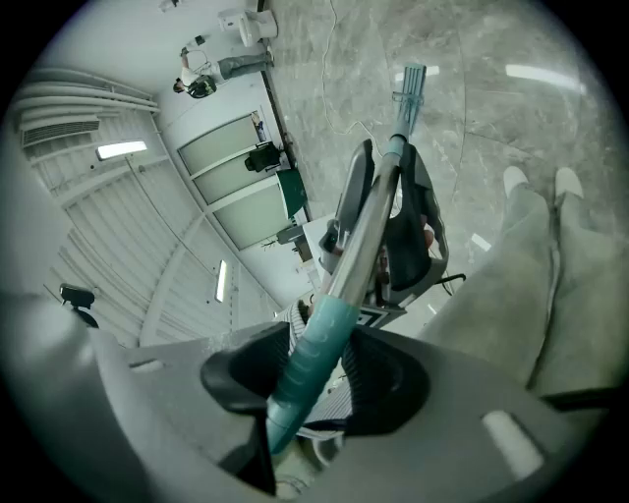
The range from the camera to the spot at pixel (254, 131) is 110in.
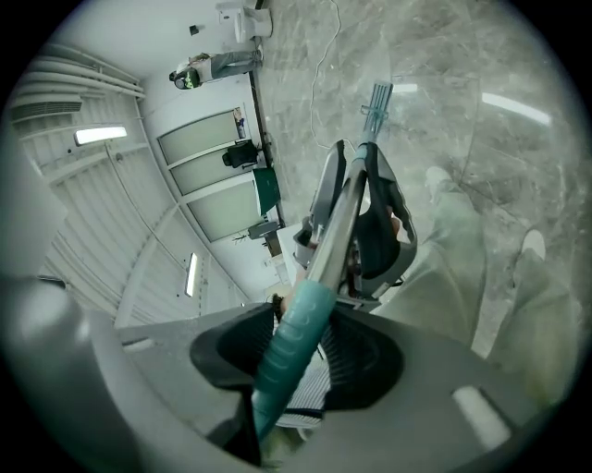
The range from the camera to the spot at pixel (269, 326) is 4in.
